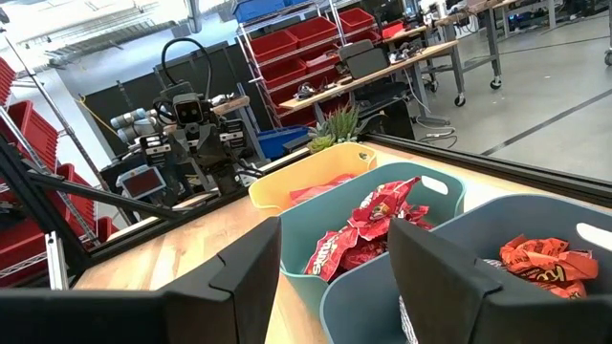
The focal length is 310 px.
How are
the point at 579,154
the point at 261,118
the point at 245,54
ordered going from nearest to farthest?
1. the point at 579,154
2. the point at 245,54
3. the point at 261,118

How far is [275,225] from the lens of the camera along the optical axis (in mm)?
97

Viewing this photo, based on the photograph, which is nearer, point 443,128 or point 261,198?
point 261,198

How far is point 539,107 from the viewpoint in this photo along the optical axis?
105.03 inches

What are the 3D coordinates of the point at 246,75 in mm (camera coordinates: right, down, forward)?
(-673, -1096, 3420)

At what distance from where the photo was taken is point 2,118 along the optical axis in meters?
1.264

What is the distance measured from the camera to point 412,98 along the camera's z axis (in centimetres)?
362.1

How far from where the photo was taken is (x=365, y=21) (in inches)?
130.55

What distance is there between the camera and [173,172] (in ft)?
9.588

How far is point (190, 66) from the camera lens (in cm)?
298.2

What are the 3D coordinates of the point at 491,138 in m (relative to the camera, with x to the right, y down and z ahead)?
(1.480, -0.291, 2.473)

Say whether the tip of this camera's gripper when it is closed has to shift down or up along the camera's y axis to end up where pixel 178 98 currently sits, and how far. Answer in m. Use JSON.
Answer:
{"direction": "up", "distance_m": 0.158}

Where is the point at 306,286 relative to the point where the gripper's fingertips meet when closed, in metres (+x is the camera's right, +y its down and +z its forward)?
(-0.011, 0.080, 0.164)

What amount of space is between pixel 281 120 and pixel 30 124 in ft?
7.372

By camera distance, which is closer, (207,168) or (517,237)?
(517,237)

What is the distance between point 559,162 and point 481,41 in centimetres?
298.3

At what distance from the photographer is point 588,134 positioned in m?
2.025

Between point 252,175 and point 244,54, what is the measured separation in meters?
2.929

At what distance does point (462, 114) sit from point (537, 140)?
3.460 feet

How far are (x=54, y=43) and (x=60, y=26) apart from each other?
0.847ft

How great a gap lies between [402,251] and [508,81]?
435.7 cm

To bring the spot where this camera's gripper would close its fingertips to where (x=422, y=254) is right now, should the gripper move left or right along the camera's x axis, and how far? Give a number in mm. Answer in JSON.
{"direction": "right", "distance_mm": 20}

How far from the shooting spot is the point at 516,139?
91.72 inches

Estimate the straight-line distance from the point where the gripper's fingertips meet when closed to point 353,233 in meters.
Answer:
0.227

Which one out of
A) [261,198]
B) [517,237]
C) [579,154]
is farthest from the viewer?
[579,154]

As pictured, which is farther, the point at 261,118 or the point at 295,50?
the point at 261,118

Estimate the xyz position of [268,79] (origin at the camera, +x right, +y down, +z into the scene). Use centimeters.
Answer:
(-41.4, -100.2, 328.9)
